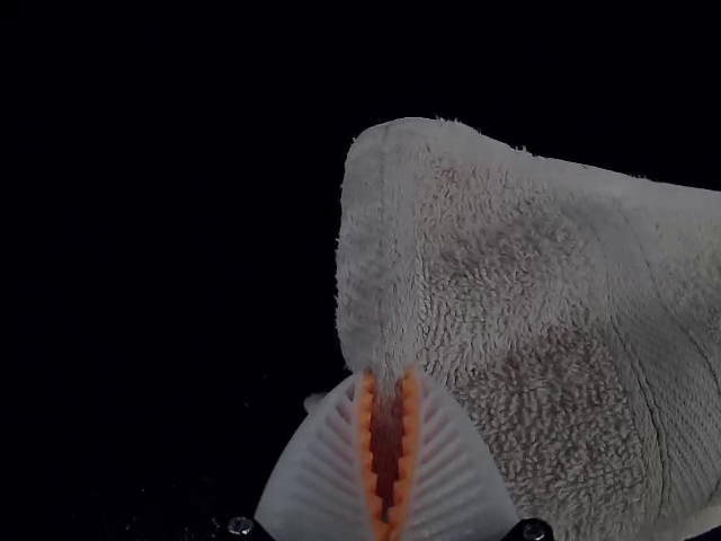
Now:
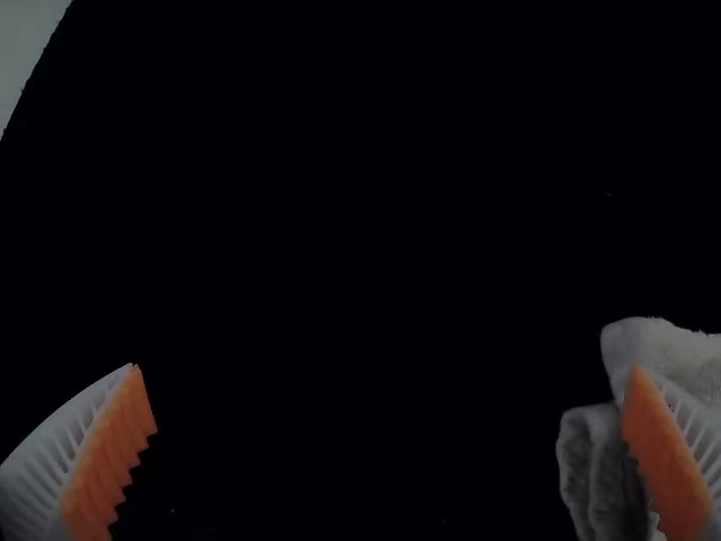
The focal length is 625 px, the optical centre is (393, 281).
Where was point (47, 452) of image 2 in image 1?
on the gripper
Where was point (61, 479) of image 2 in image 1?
on the gripper
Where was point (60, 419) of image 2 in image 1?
on the gripper
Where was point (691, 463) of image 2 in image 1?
on the gripper
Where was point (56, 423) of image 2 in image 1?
on the gripper
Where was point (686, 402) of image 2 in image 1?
on the gripper
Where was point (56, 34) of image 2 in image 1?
out of view
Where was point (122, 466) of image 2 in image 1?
on the gripper
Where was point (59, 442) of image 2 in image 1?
on the gripper
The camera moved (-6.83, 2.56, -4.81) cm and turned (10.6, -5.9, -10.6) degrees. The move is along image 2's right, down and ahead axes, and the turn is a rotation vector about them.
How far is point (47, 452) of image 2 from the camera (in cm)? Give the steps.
Same point in image 1: it moves with the camera, so can't triangulate
Depth by eye ≈ 8.9 cm
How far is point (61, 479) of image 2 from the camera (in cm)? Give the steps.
Same point in image 1: it moves with the camera, so can't triangulate
Depth by eye ≈ 8.6 cm
